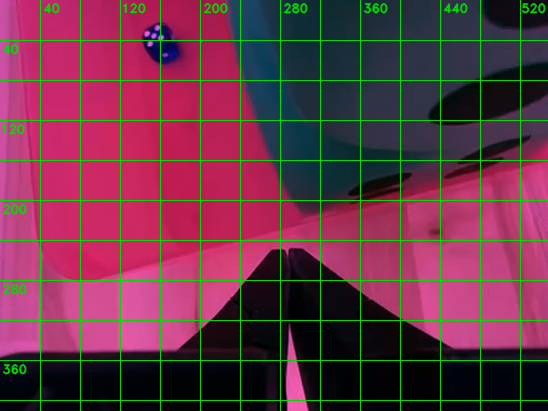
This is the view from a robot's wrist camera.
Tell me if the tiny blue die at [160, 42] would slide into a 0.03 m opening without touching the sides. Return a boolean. True
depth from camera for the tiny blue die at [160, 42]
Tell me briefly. Looks like 0.19 m.
